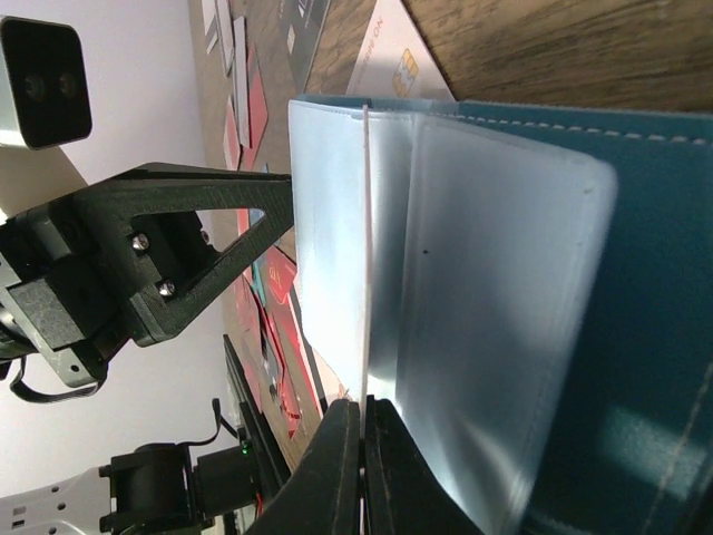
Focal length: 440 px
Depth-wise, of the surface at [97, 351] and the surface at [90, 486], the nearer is the surface at [97, 351].
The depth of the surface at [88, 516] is 376 mm.
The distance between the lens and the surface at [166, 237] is 190 mm.
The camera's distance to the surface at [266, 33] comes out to 240 mm.
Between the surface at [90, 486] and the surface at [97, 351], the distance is 317 mm.
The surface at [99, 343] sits 167 mm from the camera.
